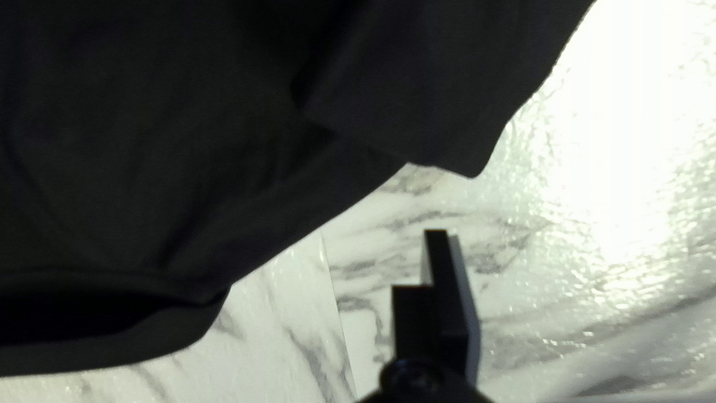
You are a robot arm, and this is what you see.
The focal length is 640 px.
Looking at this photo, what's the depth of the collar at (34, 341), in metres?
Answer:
0.291 metres.
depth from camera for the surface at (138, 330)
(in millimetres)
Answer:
289 millimetres.
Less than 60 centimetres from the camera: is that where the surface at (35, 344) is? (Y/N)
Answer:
Y.
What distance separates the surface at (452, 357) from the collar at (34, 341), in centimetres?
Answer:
25.0 centimetres.
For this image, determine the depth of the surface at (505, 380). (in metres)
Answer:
0.363 metres.
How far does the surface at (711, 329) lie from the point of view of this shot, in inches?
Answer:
14.2 inches.
